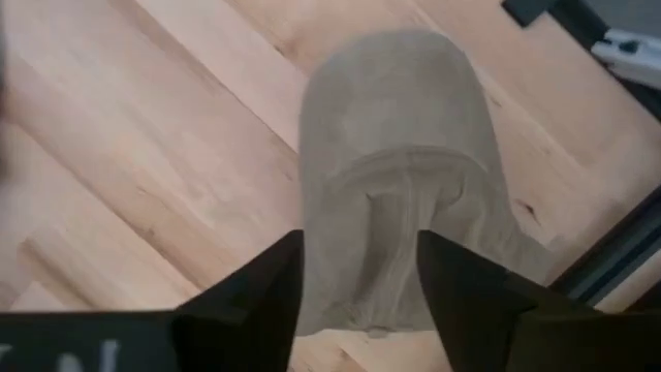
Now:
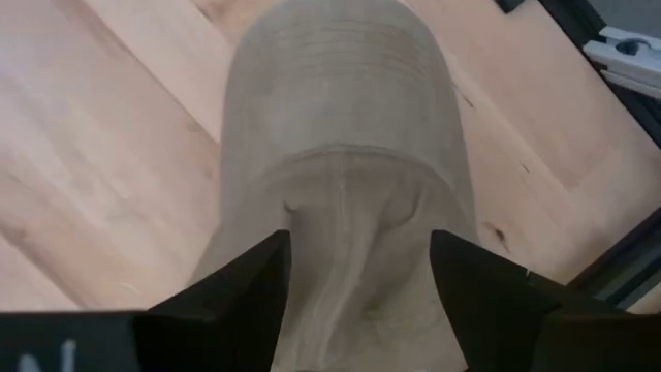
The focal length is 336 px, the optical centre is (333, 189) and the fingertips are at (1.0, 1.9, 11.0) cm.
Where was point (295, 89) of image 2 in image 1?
[365, 107]
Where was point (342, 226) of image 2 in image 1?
[408, 209]
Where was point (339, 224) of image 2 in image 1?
[405, 207]
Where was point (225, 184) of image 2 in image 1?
[306, 184]
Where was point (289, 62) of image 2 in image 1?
[359, 88]
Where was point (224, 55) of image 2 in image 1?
[297, 82]
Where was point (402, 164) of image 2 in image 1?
[449, 158]
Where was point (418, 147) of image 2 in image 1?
[462, 143]
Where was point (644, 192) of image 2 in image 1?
[655, 166]
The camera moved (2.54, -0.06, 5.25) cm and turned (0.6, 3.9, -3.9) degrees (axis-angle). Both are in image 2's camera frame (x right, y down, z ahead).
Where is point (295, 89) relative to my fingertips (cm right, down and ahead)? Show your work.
Same point in image 1: (365, 107)
Lens distortion: small
With the camera's turn undone = (365, 107) rotated by (-0.6, -3.9, 3.9) degrees = (347, 113)
Parallax in x = 347 − 295 = 52 px
Pixels from centre = 347 − 333 = 14 px
Depth = (focal length × move right − pixels from centre × move ahead) / parallax = (336 × 2.54 − 14 × 5.25) / 52 = (853.44 − 73.5) / 52 = 779.94 / 52 = 15.0 cm
Right of the camera = (x − centre x) × depth / focal length = (295 − 333) × 15.0 / 336 = -1.7 cm
Down from the camera = (y − centre y) × depth / focal length = (89 − 189) × 15.0 / 336 = -4.5 cm
From the fingertips = (right, down, depth) − fingertips = (-1.7, -4.5, 15.0) − (1.0, 1.9, 11.0) = (-2.7, -6.4, 4.0) cm
Between the fingers? no
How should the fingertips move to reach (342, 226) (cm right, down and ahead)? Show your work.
Same point in image 1: (408, 209)
Lens distortion: small
With the camera's turn undone = (408, 209) rotated by (-0.6, -3.9, 3.9) degrees = (383, 216)
Parallax in x = 383 − 342 = 41 px
Pixels from centre = 383 − 333 = 50 px
Depth = (focal length × move right − pixels from centre × move ahead) / parallax = (336 × 2.54 − 50 × 5.25) / 41 = (853.44 − 262.5) / 41 = 590.94 / 41 = 14.4 cm
Right of the camera = (x − centre x) × depth / focal length = (342 − 333) × 14.4 / 336 = 0.4 cm
Down from the camera = (y − centre y) × depth / focal length = (226 − 189) × 14.4 / 336 = 1.6 cm
From the fingertips = (right, down, depth) − fingertips = (0.4, 1.6, 14.4) − (1.0, 1.9, 11.0) = (-0.6, -0.3, 3.4) cm
Between the fingers? no
